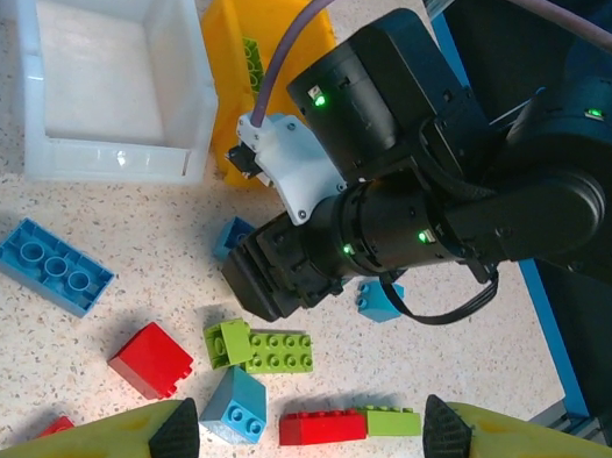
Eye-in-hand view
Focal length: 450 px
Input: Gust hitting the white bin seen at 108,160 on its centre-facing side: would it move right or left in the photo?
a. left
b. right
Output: a
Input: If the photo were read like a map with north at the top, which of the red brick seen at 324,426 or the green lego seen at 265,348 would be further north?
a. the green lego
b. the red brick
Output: a
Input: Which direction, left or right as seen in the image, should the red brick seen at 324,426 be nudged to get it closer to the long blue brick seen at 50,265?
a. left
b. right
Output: a
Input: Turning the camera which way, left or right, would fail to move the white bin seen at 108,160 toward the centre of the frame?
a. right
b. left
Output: a
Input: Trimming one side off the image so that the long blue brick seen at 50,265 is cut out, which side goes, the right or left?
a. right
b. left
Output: b
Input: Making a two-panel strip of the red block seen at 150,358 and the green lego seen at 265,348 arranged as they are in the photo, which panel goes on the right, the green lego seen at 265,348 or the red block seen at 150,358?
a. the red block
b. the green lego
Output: b
